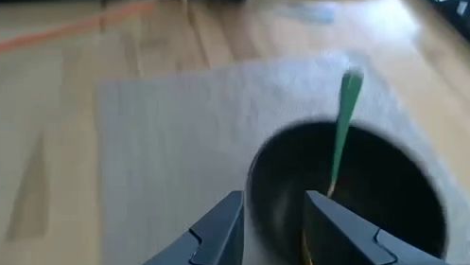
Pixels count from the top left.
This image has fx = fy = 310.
<question>When the green utensil at (351,86) is dragged toward the photo's centre, which side of it leads, left or right?</question>
<answer>left</answer>
<question>Which side of the green utensil at (351,86) is its near side to the gripper, left or right, as the camera sees it?</question>
<answer>left</answer>
<question>Where would you grab the dark bowl at (385,190), its right or left side, to pull it in toward the middle of the image?</question>
<answer>left</answer>
<question>Someone facing the camera is told to glance toward the dark bowl at (385,190). With 12 o'clock straight ahead, should they glance nearer 9 o'clock or 3 o'clock?</question>
<answer>9 o'clock</answer>
